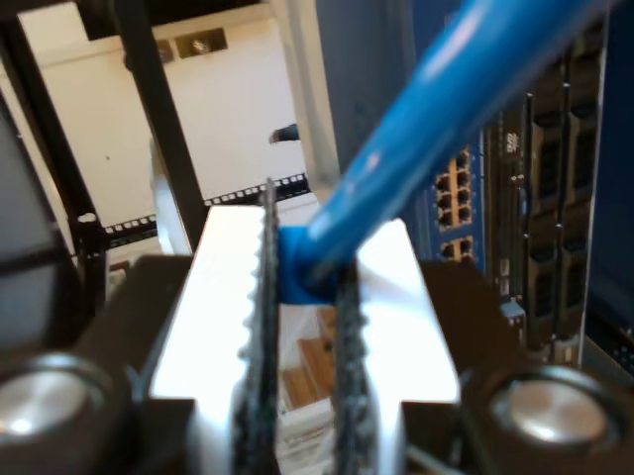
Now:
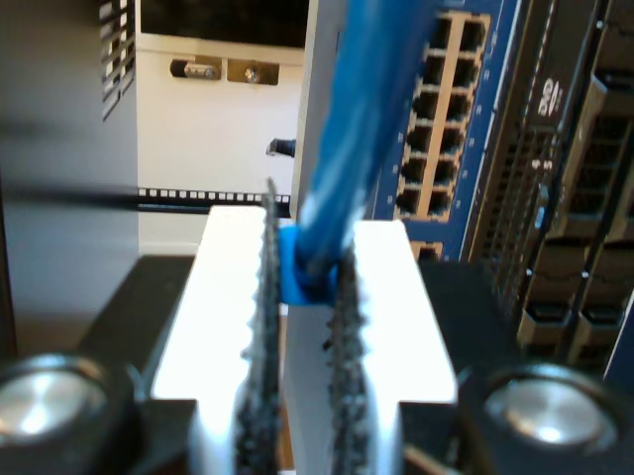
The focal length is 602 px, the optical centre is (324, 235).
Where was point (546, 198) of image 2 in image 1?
[525, 195]
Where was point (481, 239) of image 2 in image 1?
[493, 227]
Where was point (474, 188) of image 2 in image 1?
[481, 200]
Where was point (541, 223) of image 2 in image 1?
[526, 210]
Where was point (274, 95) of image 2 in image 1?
[230, 59]
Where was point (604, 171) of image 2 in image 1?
[553, 170]
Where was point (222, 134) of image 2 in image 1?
[192, 111]
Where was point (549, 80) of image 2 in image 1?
[509, 134]
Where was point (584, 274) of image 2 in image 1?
[558, 225]
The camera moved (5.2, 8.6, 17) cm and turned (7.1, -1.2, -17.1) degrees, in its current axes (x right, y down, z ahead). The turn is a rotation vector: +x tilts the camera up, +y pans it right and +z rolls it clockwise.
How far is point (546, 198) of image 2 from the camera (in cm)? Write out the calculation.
Match in image 1: (525, 195)
Lens distortion: small
Corrected for the turn = (525, 195) rotated by (-7.1, 1.2, 17.1) degrees = (532, 332)
Parallax in y = 332 - 198 = 134 px
Pixels from centre = 332 - 235 = 97 px
Depth = (focal length * move down - pixels from centre * move ahead) / parallax = (602 * 8.6 - 97 * 17) / 134 = (5177.2 - 1649) / 134 = 3528.2 / 134 = 26.3 cm
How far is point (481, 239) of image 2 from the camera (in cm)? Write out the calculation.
Match in image 1: (493, 227)
Lens distortion: small
Corrected for the turn = (493, 227) rotated by (-7.1, 1.2, 17.1) degrees = (492, 354)
Parallax in y = 354 - 239 = 115 px
Pixels from centre = 354 - 235 = 119 px
Depth = (focal length * move down - pixels from centre * move ahead) / parallax = (602 * 8.6 - 119 * 17) / 115 = (5177.2 - 2023) / 115 = 3154.2 / 115 = 27.4 cm
